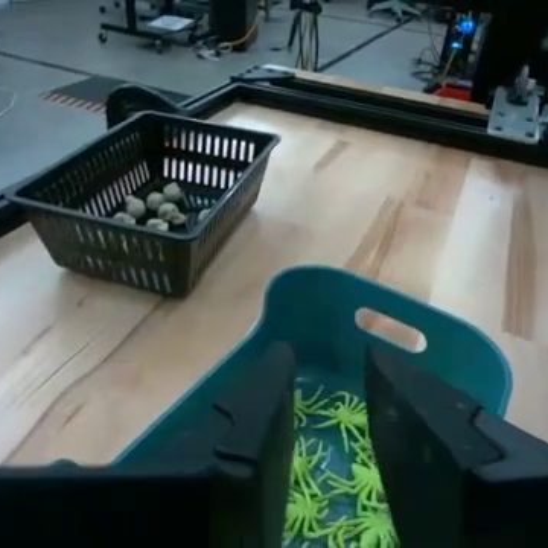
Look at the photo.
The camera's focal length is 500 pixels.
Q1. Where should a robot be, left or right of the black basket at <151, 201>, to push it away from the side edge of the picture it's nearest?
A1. Left

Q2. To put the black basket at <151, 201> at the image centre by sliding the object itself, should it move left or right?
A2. Right

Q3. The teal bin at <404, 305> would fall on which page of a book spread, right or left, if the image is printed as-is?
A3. Right

